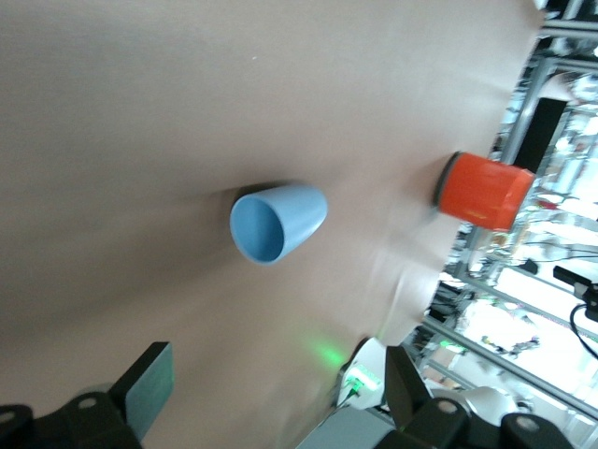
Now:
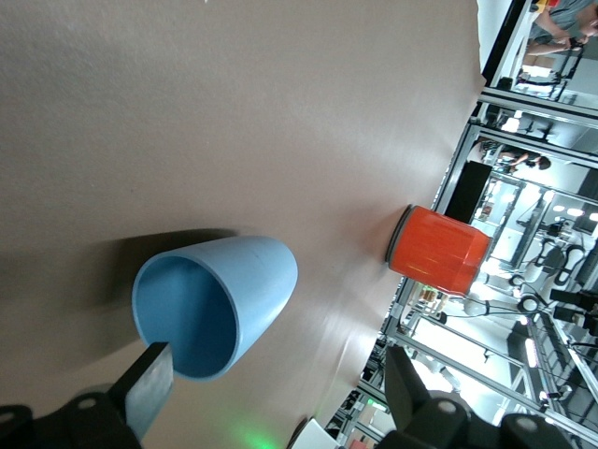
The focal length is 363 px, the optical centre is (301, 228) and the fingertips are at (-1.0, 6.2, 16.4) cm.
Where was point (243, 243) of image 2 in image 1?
[290, 189]
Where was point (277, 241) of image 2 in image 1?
[313, 187]
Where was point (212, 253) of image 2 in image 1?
[272, 195]
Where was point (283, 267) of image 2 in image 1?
[315, 204]
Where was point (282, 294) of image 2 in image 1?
[314, 220]
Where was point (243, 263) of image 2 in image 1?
[288, 200]
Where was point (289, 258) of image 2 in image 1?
[320, 198]
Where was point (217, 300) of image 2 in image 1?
[277, 224]
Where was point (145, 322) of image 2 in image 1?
[236, 234]
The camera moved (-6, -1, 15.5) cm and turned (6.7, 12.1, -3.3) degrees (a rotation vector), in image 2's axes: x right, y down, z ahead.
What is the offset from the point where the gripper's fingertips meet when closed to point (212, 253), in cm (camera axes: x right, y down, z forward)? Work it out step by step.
In image 1: (272, 195)
Lens distortion: small, but the parallax is too slight for a reliable depth
Estimated depth: about 21.1 cm
Right of the camera = (x - centre x) * depth / focal length = (212 - 301) * 21.1 / 363 = -5.2 cm
Down from the camera = (y - centre y) * depth / focal length = (253 - 228) * 21.1 / 363 = 1.5 cm
Offset = (right, down, depth) - fingertips = (-5.2, 1.5, 21.1) - (-1.0, 6.2, 16.4) = (-4.2, -4.7, 4.7) cm
If I closed now, would that point be between the fingertips? no
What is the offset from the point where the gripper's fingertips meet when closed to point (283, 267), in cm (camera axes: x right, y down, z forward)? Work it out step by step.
In image 1: (315, 204)
Lens distortion: small
Without the rotation = (315, 204) rotated by (-6.7, -12.1, 3.3) degrees = (238, 245)
Shift in x = 238 - 283 = -45 px
Pixels from centre = 238 - 301 = -63 px
Depth = (focal length * move right - pixels from centre * move ahead) / shift = (363 * (-6) - (-63) * 15.5) / (-45) = (-2178 - (-976.5)) / (-45) = -1201.5 / (-45) = 26.7 cm
Right of the camera = (x - centre x) * depth / focal length = (283 - 301) * 26.7 / 363 = -1.3 cm
Down from the camera = (y - centre y) * depth / focal length = (267 - 228) * 26.7 / 363 = 2.9 cm
Offset = (right, down, depth) - fingertips = (-1.3, 2.9, 26.7) - (-1.0, 6.2, 16.4) = (-0.3, -3.3, 10.3) cm
If I closed now, would that point be between the fingertips? no
